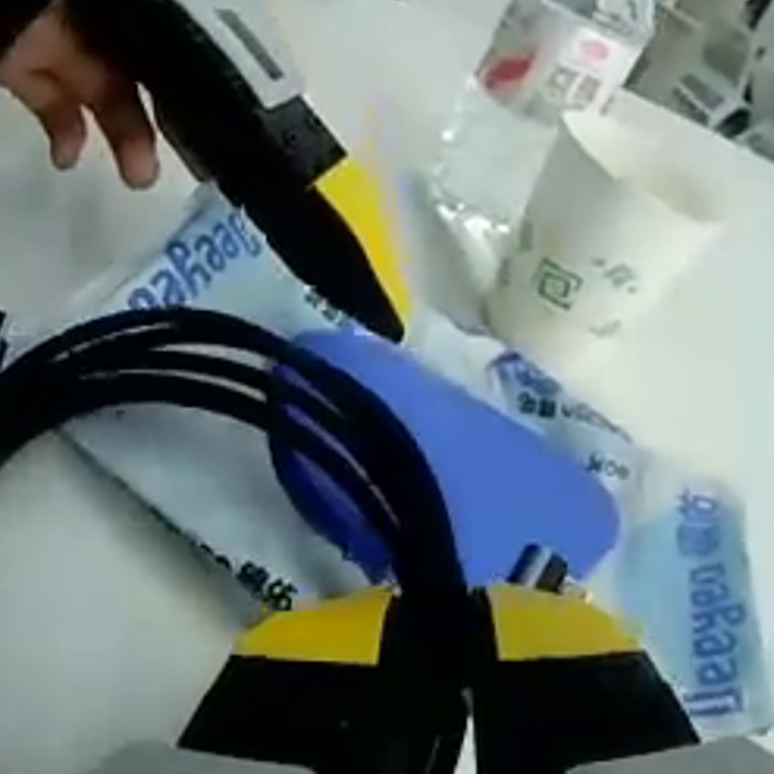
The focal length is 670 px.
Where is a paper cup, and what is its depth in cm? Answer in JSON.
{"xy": [622, 220], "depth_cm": 21.0}
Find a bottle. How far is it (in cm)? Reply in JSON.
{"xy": [571, 36], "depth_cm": 25.1}
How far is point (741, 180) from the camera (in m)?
0.69
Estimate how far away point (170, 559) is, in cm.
13.7
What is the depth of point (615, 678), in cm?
7.6
